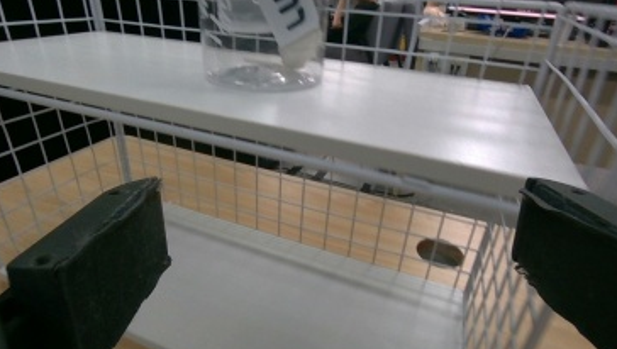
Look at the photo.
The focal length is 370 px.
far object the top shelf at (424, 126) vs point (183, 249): Point (183, 249)
